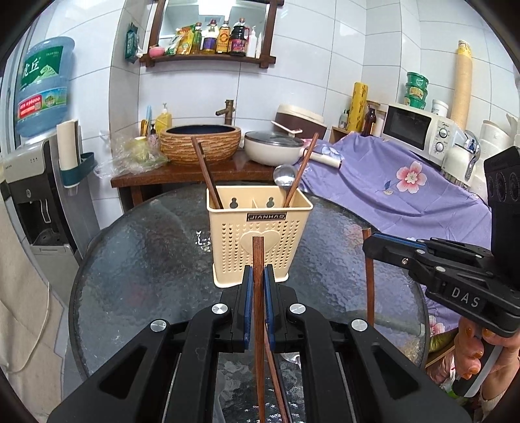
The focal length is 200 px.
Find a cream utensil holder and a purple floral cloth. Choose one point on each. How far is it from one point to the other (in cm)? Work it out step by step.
Cream utensil holder: pixel (252, 212), depth ≈ 24.8 cm
Purple floral cloth: pixel (385, 184), depth ≈ 80.7 cm
Difference across the image ≈ 63.1 cm
Depth difference = 80.7 − 24.8 = 55.9 cm
Distance = √(difference across the image² + depth difference²) = √(63.1² + 55.9²) = 84.3 cm
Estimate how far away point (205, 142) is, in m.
0.72
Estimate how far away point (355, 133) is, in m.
1.05
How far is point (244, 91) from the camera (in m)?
1.00
